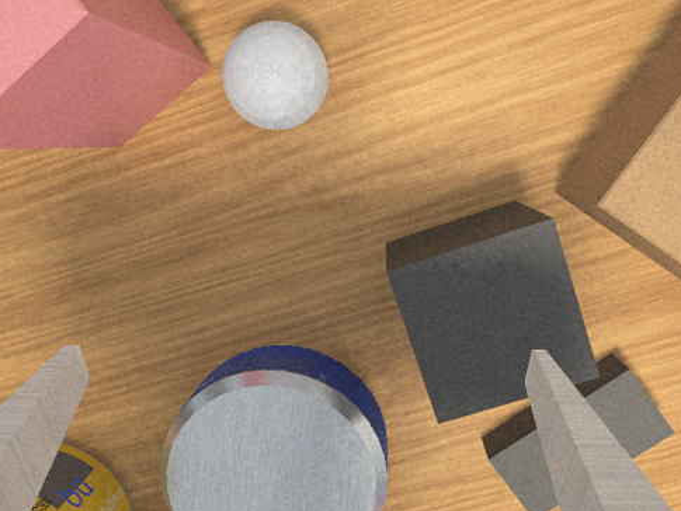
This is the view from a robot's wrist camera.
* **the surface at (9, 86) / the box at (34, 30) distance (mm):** 14
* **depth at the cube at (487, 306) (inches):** 7.0
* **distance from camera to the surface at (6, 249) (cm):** 24.2
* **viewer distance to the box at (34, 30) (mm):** 130
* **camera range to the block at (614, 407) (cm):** 21.7
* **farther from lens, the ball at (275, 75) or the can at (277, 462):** can
